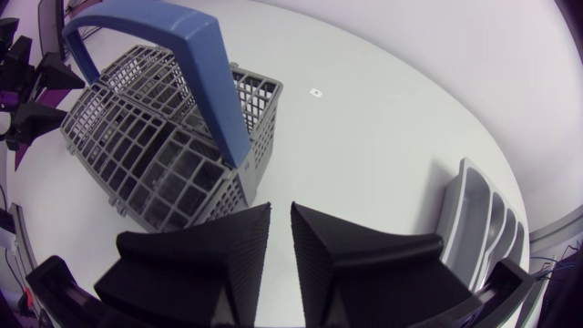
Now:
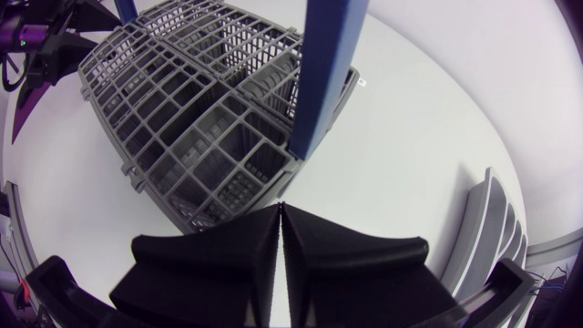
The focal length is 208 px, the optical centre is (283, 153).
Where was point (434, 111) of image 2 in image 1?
[398, 109]
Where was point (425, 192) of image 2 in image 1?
[391, 191]
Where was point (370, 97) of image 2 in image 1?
[324, 107]
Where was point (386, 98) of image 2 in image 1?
[342, 105]
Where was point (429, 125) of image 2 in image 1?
[393, 123]
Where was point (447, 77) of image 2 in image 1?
[415, 72]
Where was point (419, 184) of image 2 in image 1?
[383, 184]
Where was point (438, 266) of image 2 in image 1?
hidden
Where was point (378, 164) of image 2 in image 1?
[333, 170]
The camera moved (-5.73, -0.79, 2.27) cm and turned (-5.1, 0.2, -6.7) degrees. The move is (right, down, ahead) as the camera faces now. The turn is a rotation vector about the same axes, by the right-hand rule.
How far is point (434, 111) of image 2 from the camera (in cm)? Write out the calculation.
Same point in image 1: (398, 109)
Lens distortion: too large to triangulate
Depth by eye: about 30.0 cm
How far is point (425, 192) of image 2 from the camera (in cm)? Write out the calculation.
Same point in image 1: (391, 191)
Lens distortion: too large to triangulate
Depth by eye: about 23.7 cm
